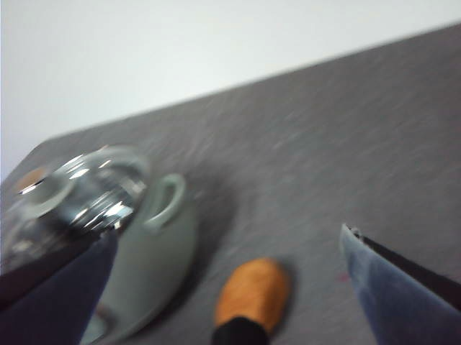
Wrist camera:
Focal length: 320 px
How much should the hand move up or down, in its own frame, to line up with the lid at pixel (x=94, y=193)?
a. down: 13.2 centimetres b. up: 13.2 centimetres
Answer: a
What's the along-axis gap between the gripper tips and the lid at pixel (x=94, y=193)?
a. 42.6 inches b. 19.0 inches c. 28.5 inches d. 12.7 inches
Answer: d
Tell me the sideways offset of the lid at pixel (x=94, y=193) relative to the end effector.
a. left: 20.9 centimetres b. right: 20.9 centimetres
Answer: a
